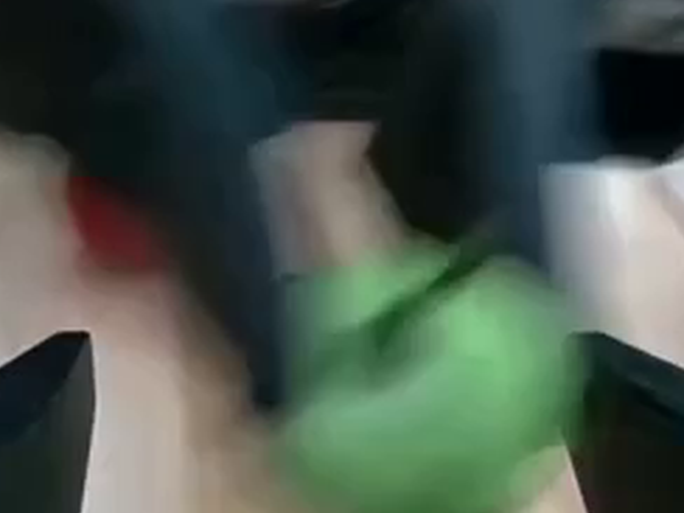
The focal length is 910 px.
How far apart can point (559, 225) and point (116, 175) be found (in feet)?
0.168

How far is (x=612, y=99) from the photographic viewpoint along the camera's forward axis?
0.182 m

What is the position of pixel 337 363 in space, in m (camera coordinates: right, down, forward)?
(-0.001, 0.010, 0.084)

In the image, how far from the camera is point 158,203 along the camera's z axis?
9.6 cm

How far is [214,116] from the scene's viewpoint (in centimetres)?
9.0

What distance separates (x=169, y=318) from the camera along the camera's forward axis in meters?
0.384

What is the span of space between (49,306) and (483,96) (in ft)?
0.997

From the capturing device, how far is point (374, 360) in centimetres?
8.4

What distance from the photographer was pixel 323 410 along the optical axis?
0.269ft

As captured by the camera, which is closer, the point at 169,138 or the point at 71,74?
the point at 169,138

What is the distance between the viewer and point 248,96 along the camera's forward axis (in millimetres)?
93

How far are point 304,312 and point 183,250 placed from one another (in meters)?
0.016

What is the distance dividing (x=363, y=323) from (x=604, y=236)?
43.4 cm

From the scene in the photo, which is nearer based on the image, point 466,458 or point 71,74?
point 466,458

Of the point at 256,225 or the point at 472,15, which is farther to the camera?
the point at 472,15

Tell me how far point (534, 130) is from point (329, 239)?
34.7 cm

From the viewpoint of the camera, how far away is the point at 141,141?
9.9 cm

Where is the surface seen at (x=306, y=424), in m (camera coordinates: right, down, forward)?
(-0.003, 0.015, 0.082)

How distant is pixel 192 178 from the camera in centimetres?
9.0

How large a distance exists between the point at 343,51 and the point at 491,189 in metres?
0.070

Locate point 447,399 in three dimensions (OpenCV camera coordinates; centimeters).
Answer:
(0.9, 1.2, 8.1)
